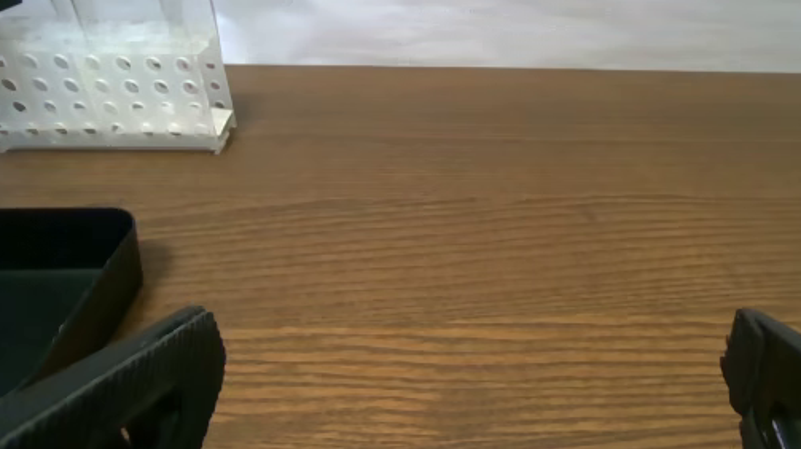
<question>Is the rack near (102, 83) further left than the gripper is?</question>
<answer>Yep</answer>
<question>gripper has to go left to reach the tray near (37, 285)?</question>
<answer>Yep</answer>
<question>If we only count the gripper's forward direction, how far is the tray near (37, 285) from the fingertips? In cm, please.</question>
<answer>13.6 cm</answer>
